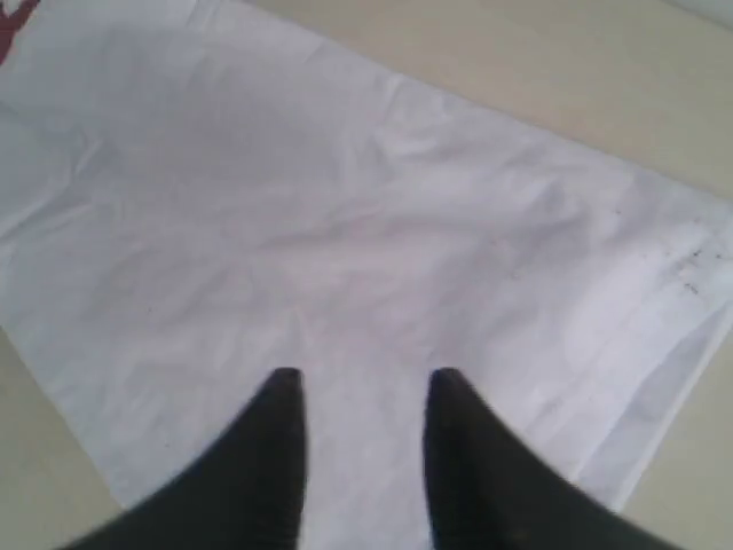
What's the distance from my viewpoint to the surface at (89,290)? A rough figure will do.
298 mm
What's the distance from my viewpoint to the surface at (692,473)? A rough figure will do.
192 mm
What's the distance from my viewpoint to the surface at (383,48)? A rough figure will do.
315 mm
